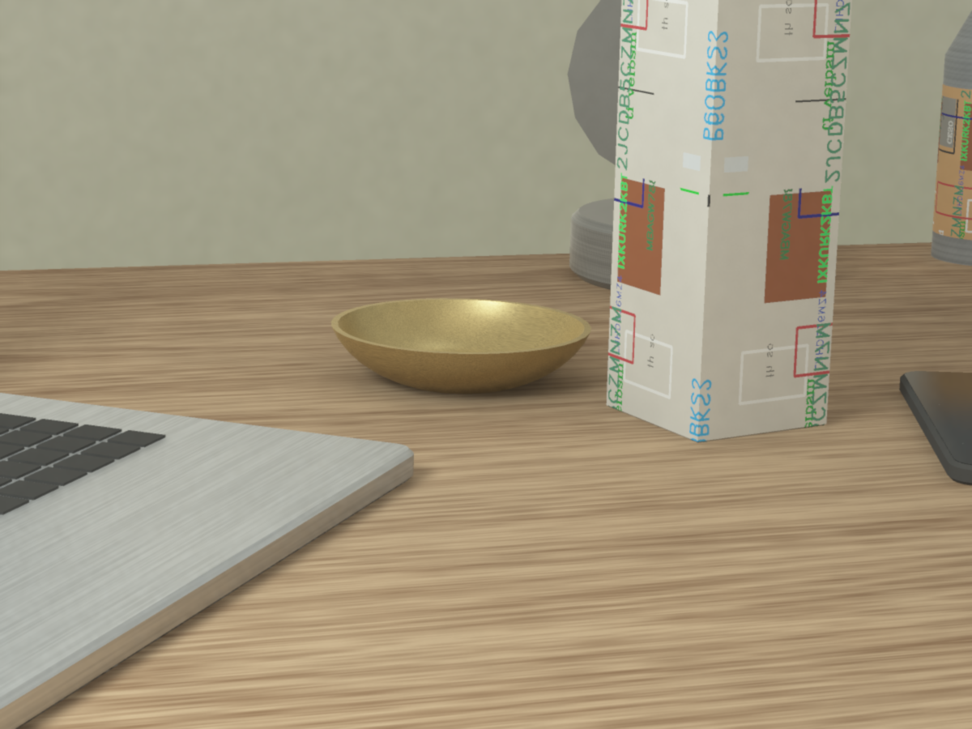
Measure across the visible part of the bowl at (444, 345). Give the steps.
Real span ≈ 10.3 cm
Endpoints: (343, 345), (581, 345)
Span in the image = 581 - 343 = 238 px
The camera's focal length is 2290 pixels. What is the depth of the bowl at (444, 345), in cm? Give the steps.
Distance = focal length × real span / span in the image = 2290 × 10.3 / 238 = 99.1 cm
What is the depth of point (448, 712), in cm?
63.7
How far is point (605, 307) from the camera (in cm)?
118.0
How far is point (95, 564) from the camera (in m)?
0.717
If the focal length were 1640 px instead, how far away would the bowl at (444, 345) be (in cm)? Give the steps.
Distance = focal length × real span / span in the image = 1640 × 10.3 / 238 = 71.0 cm
